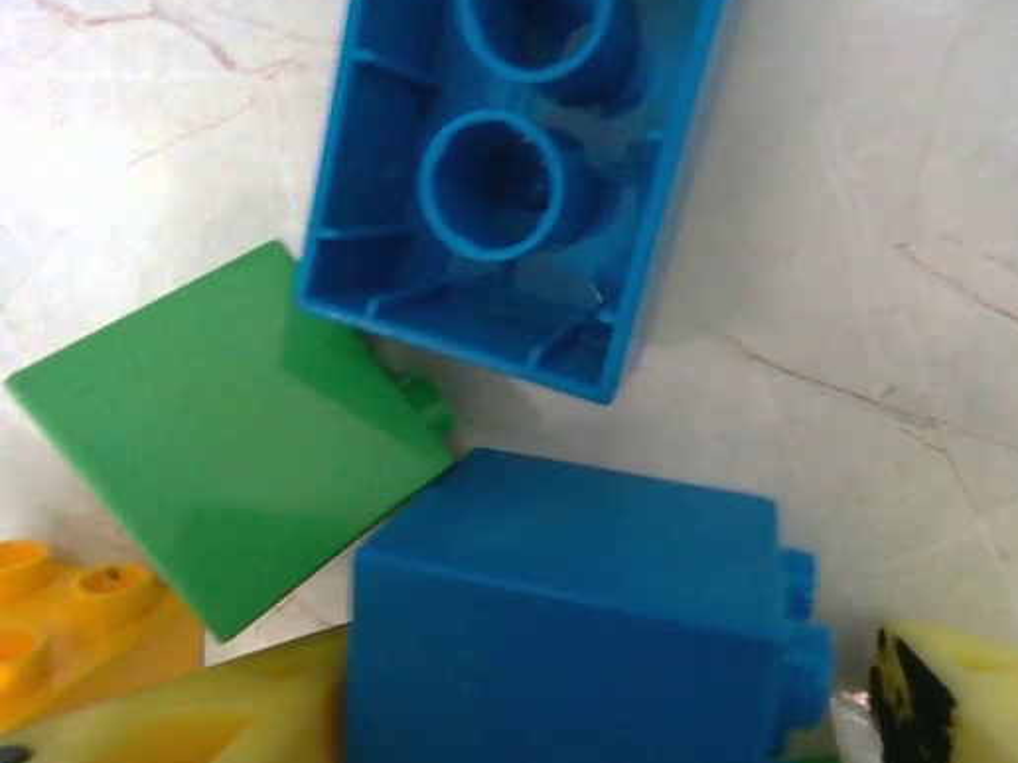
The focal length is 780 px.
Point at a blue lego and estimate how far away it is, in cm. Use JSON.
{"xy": [588, 657], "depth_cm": 6.5}
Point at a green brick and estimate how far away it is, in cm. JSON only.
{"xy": [233, 424], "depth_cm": 7.7}
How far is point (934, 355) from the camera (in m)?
0.09
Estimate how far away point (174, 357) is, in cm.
7.6
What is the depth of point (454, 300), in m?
0.08
